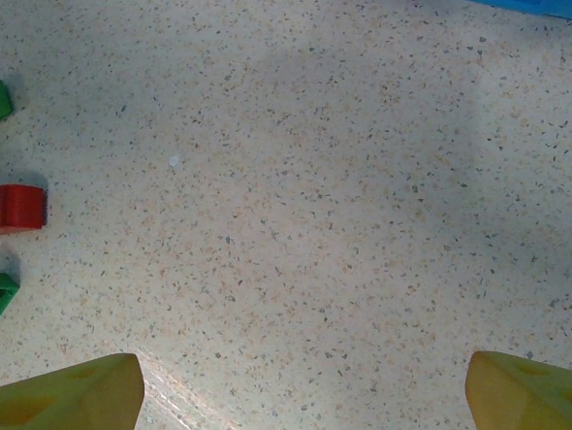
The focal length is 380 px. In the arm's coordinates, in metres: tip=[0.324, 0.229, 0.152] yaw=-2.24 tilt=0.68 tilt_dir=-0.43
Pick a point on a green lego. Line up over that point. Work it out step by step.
Green lego: at (1, 289)
Spot straight below the gripper: (346, 334)
Error right in the picture ≈ -0.248 m
Error up in the picture ≈ 0.030 m
Picture right, in the arm's axes = (cos(yaw), sin(yaw)) = (cos(-2.24), sin(-2.24)) = (-0.620, -0.784)
Picture up, in the arm's axes = (-sin(yaw), cos(yaw)) = (0.784, -0.620)
Move = error right · picture right + error up · picture up = -0.248 · (-0.620, -0.784) + 0.030 · (0.784, -0.620) = (0.177, 0.176) m
New position = tip + move = (0.324, 0.229) + (0.177, 0.176) = (0.501, 0.405) m
Length of the move = √(0.177² + 0.176²) = 0.250 m
Lined up already (within 0.02 m)? 0.250 ≥ 0.02, so no
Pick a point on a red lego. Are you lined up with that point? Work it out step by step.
Red lego: at (15, 207)
Spot straight below the gripper: (346, 334)
Error right in the picture ≈ -0.231 m
Error up in the picture ≈ 0.087 m
Picture right, in the arm's axes = (cos(yaw), sin(yaw)) = (cos(-2.24), sin(-2.24)) = (-0.620, -0.784)
Picture up, in the arm's axes = (-sin(yaw), cos(yaw)) = (0.784, -0.620)
Move = error right · picture right + error up · picture up = -0.231 · (-0.620, -0.784) + 0.087 · (0.784, -0.620) = (0.211, 0.127) m
New position = tip + move = (0.324, 0.229) + (0.211, 0.127) = (0.535, 0.356) m
Length of the move = √(0.211² + 0.127²) = 0.246 m
Lined up (within 0.02 m)? 0.246 ≥ 0.02, so no
